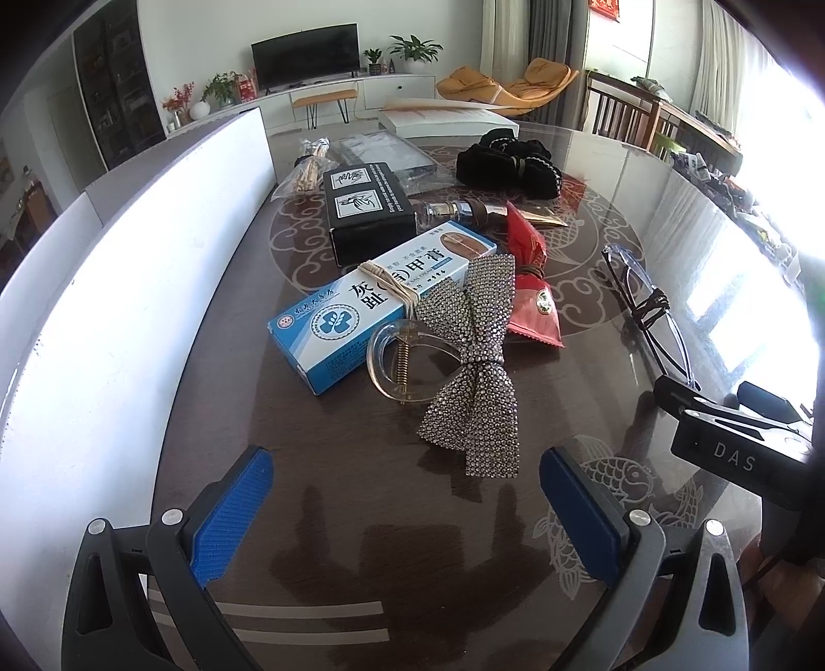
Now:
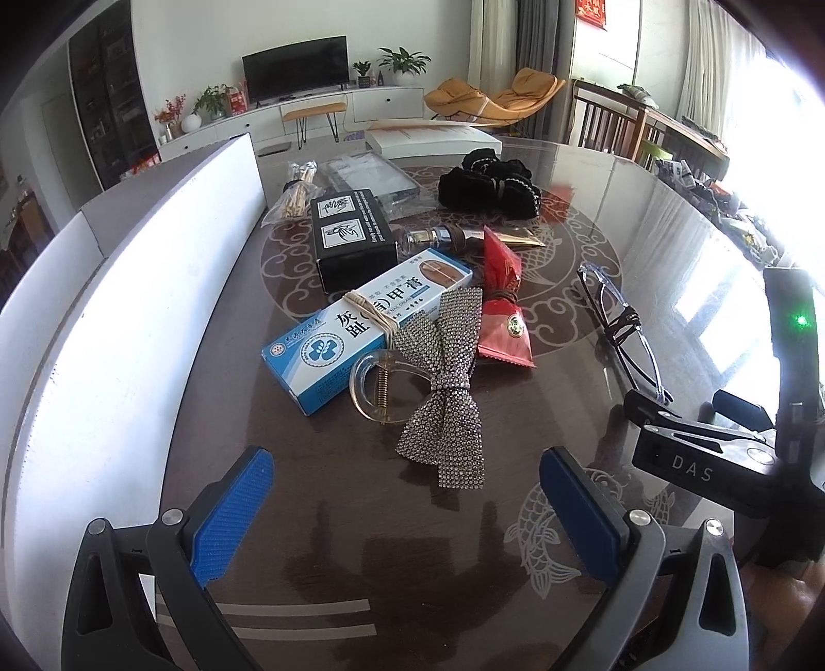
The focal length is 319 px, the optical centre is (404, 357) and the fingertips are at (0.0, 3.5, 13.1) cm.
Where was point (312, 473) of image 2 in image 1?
[320, 461]
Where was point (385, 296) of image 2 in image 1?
[404, 266]
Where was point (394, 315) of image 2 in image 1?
[415, 287]
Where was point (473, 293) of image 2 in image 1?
[505, 260]
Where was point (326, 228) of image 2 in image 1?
[340, 198]
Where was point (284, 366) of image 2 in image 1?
[292, 339]
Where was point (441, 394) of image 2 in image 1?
[473, 368]
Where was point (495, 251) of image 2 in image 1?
[519, 226]
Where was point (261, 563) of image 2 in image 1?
[261, 561]
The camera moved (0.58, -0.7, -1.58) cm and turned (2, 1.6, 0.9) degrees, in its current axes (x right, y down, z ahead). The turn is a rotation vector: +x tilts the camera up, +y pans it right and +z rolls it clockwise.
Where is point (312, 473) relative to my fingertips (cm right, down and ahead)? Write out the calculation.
In image 1: (320, 461)
Lens distortion: small
With the camera's turn undone = (320, 461) rotated by (-2, -1.6, -0.9) degrees = (311, 476)
Shift in y = 476 - 473 = 3 px, too small to triangulate
Depth: about 15.0 cm
Right of the camera: about -4.7 cm
Down from the camera: about 5.9 cm
From the fingertips = (right, down, depth) - fingertips = (-4.7, 5.9, 15.0) - (0.0, 3.5, 13.1) = (-4.7, 2.4, 1.9) cm
Would the fingertips close on that exact spot? no
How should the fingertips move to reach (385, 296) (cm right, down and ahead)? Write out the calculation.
In image 1: (404, 266)
Lens distortion: small
With the camera's turn undone = (404, 266) rotated by (-2, -1.6, -0.9) degrees = (394, 278)
Shift in y = 278 - 296 = -18 px
Pixels from centre = 278 - 357 = -79 px
Depth = (focal length * move down - pixels from centre * move ahead) / shift = (319 * (-0.7) - (-79) * (-1.58)) / (-18) = (-223.3 - 124.82) / (-18) = -348.12 / (-18) = 19.3 cm
Right of the camera = (x - centre x) * depth / focal length = (385 - 404) * 19.3 / 319 = -1.1 cm
Down from the camera = (y - centre y) * depth / focal length = (296 - 357) * 19.3 / 319 = -3.7 cm
From the fingertips = (right, down, depth) - fingertips = (-1.1, -3.7, 19.3) - (0.0, 3.5, 13.1) = (-1.1, -7.2, 6.2) cm
Would the fingertips close on that exact spot? no
